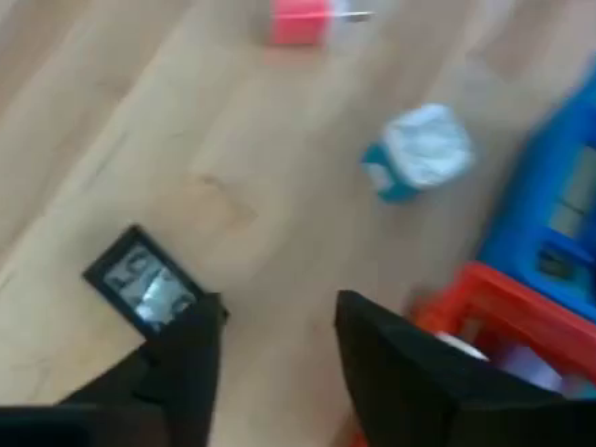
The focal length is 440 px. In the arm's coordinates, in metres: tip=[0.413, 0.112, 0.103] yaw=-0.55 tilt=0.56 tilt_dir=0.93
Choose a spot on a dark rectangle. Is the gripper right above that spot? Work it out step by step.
Dark rectangle: pixel (144, 287)
Where the gripper would land: (254, 320)
Offset right in the picture: about -0.053 m
Offset up in the picture: about 0.016 m
Picture right, in the arm's axes = (cos(yaw), sin(yaw)) = (cos(-0.55), sin(-0.55)) = (0.853, -0.523)
Picture up, in the arm's axes = (-sin(yaw), cos(yaw)) = (0.523, 0.853)
Move = offset right * picture right + offset up * picture up = -0.053 * (0.853, -0.523) + 0.016 * (0.523, 0.853) = (-0.037, 0.041) m
Target = tip + move = (0.413, 0.112) + (-0.037, 0.041) = (0.376, 0.153) m
Distance to move = sqrt((-0.037)^2 + 0.041^2) = 0.055 m
Lined up (within 0.02 m)? 0.055 >= 0.02, so no
